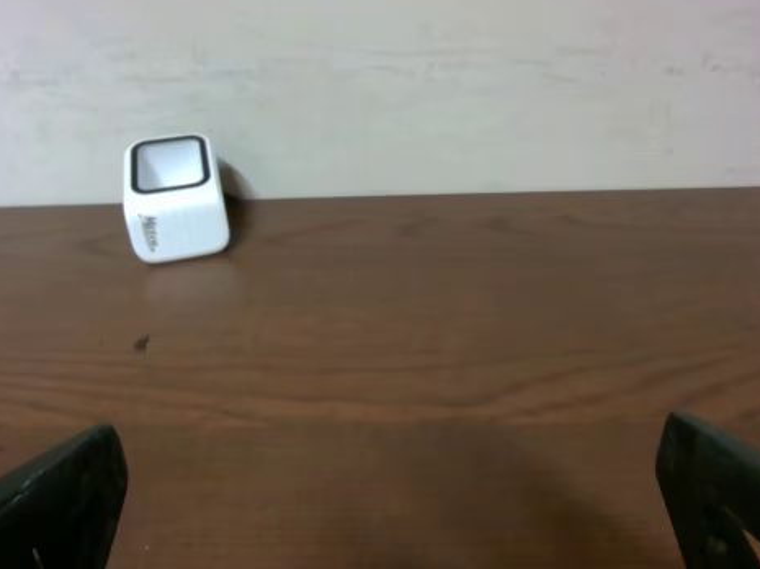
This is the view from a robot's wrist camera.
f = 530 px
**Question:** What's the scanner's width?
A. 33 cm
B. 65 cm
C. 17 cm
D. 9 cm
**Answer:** D.

